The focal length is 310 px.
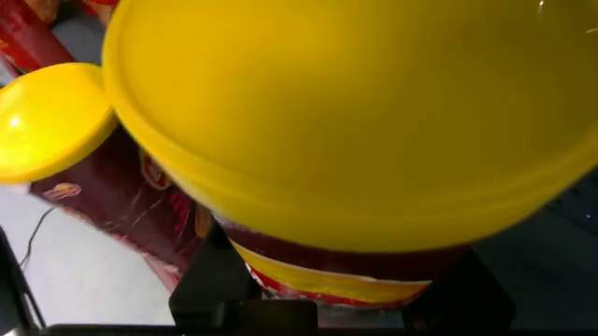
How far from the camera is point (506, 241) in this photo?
0.276 m

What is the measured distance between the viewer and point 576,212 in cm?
27.5

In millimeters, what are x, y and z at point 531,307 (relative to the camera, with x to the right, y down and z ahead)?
(188, 113, 247)

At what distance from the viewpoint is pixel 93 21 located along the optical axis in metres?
0.564

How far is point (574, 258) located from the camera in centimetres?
26.5

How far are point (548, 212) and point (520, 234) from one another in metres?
0.040

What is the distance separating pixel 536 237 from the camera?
0.277m

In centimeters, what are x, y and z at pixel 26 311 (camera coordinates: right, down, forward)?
(-39.0, 20.6, 44.2)

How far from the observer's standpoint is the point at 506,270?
0.263 meters

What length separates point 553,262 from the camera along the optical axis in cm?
26.4

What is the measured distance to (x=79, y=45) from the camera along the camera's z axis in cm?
52.7

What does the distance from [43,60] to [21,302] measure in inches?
13.71

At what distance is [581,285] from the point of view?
9.98 inches

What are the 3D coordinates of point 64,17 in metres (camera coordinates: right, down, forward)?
(-0.448, -0.289, 0.586)
